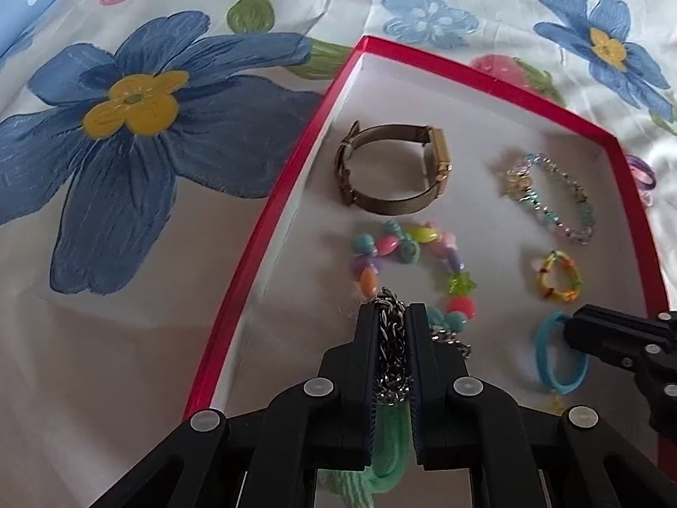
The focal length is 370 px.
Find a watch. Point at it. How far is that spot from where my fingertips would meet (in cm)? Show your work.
Where the fingertips would meet: pixel (391, 318), depth ~ 13.1 cm
Watch: pixel (437, 161), depth ~ 18.6 cm
Forward = object depth - fingertip depth = 18.6 - 13.1 = 5.5 cm
Right of the fingertips ~ 2.4 cm
Down from the fingertips ~ -6.5 cm
Distance = sqrt(forward**2 + right**2 + down**2) = sqrt(5.5**2 + 2.4**2 + (-6.5)**2) = 8.8 cm
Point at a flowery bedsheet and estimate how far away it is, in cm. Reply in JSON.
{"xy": [83, 207], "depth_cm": 15.9}
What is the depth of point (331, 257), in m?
0.162
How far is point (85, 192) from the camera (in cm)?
16.4
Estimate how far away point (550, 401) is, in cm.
14.7
